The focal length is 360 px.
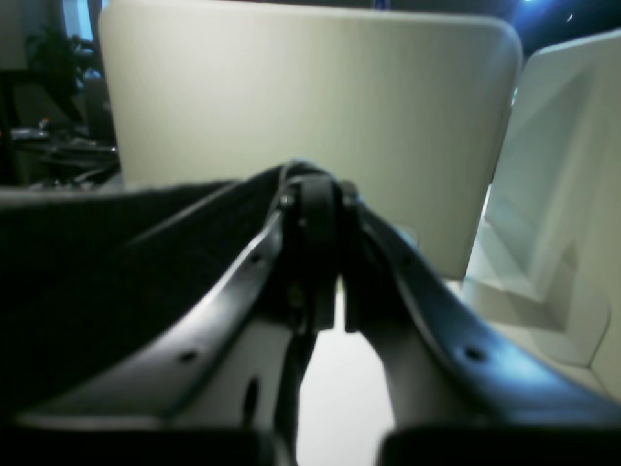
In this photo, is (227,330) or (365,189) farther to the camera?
(365,189)

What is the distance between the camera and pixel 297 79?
24.16 inches

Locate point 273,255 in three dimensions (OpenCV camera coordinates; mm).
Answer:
(-9, 6, 89)

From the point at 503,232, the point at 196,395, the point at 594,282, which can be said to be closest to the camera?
the point at 196,395

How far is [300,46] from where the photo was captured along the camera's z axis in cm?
59.1

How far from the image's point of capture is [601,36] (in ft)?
1.771

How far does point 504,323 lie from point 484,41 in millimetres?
443

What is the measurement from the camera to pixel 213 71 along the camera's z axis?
2.132 feet

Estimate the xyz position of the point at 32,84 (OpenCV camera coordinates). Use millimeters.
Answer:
(-1712, -919, 2295)

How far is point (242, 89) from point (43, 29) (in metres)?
2.612

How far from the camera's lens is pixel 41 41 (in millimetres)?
2433

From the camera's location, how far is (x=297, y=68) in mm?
606

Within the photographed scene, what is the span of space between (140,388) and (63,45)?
3.099 metres

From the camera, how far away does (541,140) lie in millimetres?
717

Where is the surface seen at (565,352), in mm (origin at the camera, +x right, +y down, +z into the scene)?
(383, 179, 503)

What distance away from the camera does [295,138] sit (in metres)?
0.659

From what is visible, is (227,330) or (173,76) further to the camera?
(173,76)

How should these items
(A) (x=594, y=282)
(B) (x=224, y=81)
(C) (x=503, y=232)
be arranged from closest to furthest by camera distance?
(A) (x=594, y=282) → (B) (x=224, y=81) → (C) (x=503, y=232)

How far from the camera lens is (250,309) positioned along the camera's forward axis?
72mm

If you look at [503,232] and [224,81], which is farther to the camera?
[503,232]

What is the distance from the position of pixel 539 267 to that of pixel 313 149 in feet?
1.600

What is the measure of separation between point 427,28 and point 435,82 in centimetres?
7.8

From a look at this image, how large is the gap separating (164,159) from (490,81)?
0.628 meters
